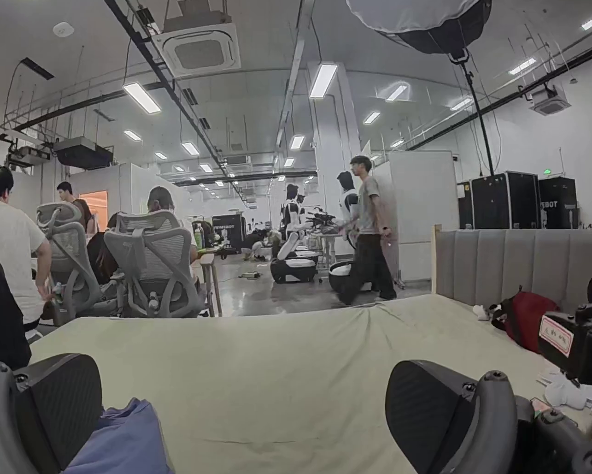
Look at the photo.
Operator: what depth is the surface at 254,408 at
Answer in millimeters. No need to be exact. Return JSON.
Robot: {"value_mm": 532}
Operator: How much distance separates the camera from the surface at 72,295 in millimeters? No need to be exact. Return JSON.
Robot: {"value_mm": 1195}
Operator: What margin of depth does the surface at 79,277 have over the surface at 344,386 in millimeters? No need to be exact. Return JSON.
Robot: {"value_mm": 613}
